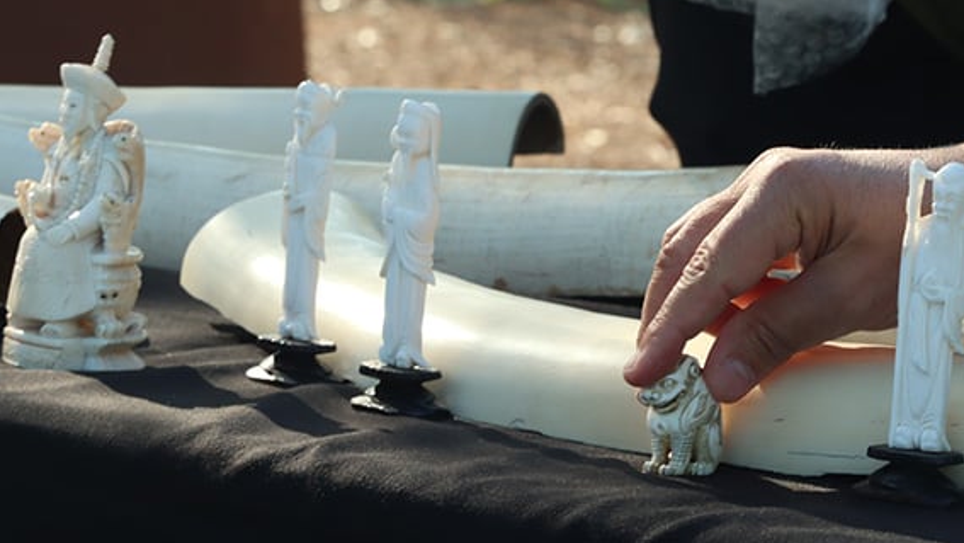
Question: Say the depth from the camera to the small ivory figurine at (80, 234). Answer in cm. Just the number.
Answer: 146.4

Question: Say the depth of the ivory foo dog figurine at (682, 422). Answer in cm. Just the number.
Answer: 131.3

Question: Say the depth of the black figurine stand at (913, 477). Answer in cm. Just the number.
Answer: 129.5

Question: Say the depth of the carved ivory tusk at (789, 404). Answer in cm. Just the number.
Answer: 134.9

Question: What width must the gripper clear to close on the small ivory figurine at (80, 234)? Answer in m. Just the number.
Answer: 0.055

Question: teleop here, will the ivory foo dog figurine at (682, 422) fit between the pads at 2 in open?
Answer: Yes

